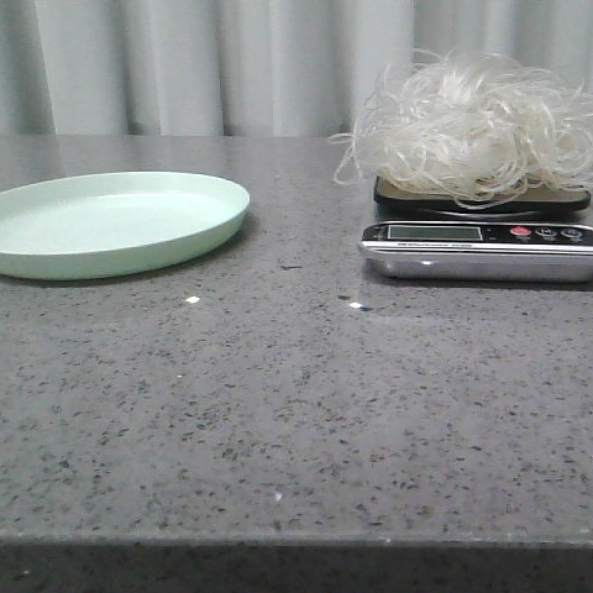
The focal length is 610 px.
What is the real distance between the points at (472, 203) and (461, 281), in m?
0.06
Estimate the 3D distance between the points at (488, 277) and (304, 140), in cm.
49.7
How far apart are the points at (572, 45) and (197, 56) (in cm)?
47.4
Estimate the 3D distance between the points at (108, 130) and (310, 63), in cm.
27.1
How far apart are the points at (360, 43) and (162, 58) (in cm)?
23.9
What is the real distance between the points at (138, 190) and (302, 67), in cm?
33.2
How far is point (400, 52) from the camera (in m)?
0.72
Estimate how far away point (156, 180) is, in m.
0.49
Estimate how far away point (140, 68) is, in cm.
80.1
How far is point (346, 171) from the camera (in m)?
0.85
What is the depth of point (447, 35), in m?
0.80
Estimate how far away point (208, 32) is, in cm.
73.6
